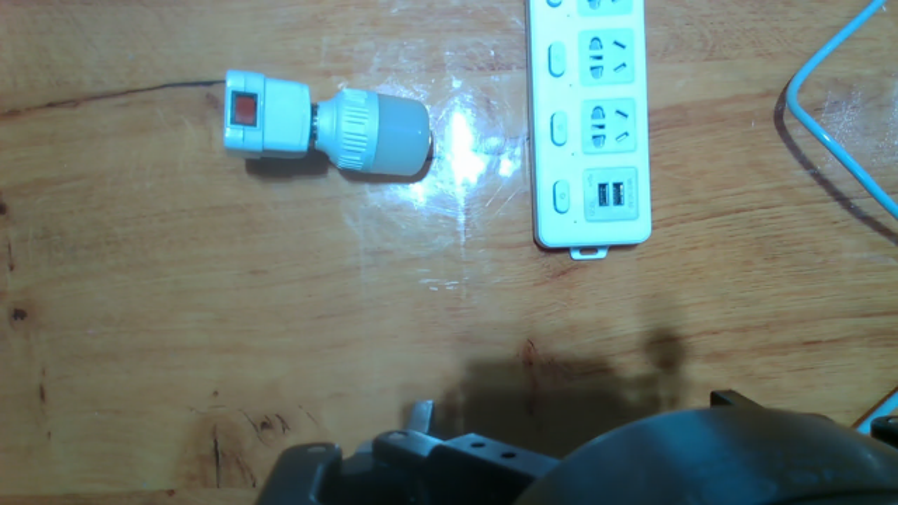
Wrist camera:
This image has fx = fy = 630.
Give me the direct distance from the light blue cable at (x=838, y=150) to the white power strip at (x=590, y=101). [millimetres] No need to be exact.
154 millimeters
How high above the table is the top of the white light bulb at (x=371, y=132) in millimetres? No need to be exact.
78 millimeters
